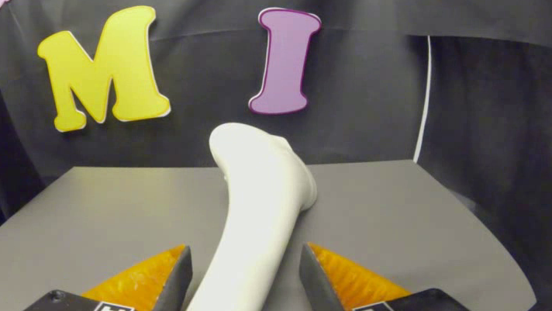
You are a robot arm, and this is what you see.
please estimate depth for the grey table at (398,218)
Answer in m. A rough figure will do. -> 0.18
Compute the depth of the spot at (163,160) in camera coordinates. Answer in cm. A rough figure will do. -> 59
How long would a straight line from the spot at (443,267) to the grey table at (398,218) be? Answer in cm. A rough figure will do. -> 7
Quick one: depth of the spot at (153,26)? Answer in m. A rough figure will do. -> 0.44
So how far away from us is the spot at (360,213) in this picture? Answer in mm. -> 192
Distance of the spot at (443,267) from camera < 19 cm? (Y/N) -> Y
